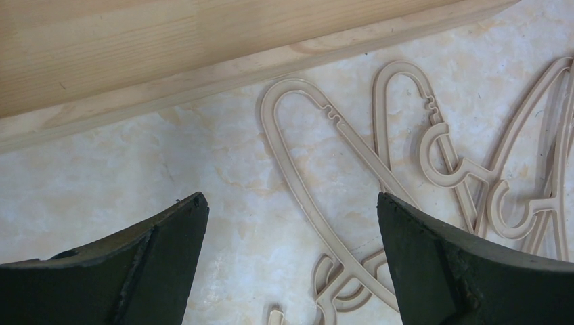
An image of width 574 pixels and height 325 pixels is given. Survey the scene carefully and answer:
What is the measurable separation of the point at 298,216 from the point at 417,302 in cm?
23.0

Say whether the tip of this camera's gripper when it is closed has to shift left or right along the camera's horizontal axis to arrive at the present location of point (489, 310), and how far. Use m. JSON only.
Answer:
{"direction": "right", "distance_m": 0.044}

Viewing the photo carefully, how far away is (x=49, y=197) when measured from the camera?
10.76 inches

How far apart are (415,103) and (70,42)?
372 mm

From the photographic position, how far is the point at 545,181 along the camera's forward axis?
405 millimetres

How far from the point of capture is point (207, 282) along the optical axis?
0.31 m

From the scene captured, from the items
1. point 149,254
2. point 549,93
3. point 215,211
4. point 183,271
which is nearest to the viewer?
point 149,254

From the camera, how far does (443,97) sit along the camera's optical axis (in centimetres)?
36.8

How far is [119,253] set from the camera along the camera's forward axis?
0.07 m

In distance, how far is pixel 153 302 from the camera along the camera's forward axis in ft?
0.30

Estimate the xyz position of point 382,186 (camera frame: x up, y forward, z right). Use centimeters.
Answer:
(-2.8, 34.9, 10.8)

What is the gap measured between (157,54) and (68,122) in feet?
0.34

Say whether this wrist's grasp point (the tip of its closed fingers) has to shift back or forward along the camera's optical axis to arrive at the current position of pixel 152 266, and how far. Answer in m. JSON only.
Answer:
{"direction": "back", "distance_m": 0.058}

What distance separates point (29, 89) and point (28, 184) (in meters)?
0.09

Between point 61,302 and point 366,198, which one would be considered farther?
point 366,198

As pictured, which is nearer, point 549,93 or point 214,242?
point 214,242

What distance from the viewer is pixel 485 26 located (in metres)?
0.38

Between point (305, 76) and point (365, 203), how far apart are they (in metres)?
0.16

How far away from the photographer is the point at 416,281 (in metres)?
0.10

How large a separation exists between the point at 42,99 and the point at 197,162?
0.490ft

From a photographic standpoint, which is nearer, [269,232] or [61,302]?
[61,302]

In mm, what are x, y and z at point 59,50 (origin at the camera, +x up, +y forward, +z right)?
(104, 268, -216)

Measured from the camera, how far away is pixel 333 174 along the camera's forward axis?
33.7 cm

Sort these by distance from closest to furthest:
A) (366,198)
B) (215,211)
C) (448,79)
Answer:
1. (215,211)
2. (366,198)
3. (448,79)

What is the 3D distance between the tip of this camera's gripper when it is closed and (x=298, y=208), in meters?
0.18

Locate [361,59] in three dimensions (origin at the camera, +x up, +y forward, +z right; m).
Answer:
(0.121, 0.342, 0.081)

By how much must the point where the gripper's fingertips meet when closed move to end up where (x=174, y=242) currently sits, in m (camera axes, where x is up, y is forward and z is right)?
(-0.010, -0.041, -0.043)
